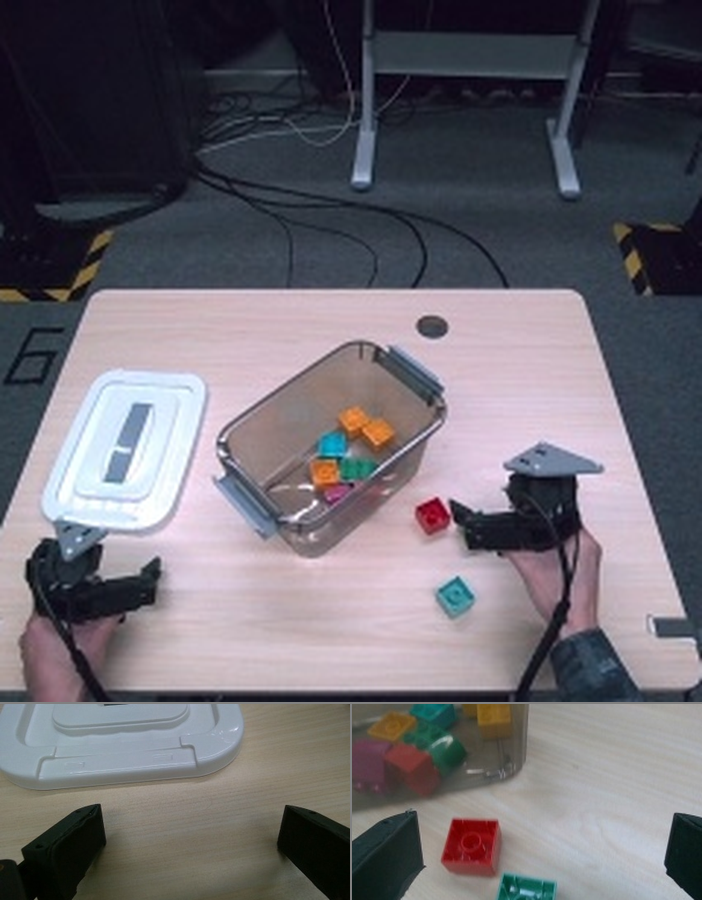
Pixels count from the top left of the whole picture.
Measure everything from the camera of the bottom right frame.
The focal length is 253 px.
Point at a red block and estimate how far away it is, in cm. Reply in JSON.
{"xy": [471, 845], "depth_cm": 16.9}
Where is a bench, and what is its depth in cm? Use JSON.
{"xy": [645, 762], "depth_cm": 21.9}
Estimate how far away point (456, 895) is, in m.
0.16
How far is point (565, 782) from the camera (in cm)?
21.1
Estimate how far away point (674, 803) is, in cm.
19.3
